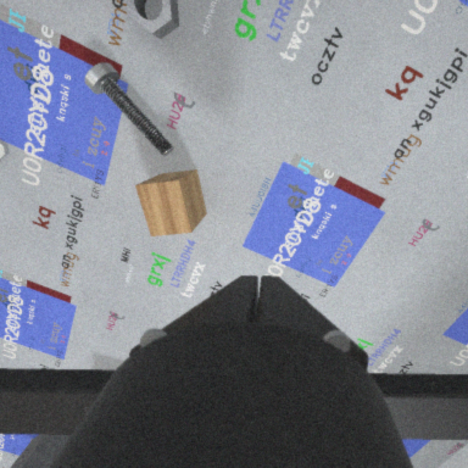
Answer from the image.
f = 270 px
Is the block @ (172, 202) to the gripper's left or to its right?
Confirmed: left.
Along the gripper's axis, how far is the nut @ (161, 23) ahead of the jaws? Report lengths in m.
Still 0.057 metres.
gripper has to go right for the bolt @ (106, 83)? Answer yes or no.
no
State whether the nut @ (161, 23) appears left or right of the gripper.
That's left.
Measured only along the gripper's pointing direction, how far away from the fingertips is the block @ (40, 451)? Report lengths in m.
Approx. 0.068 metres.
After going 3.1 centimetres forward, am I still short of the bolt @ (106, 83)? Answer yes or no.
yes
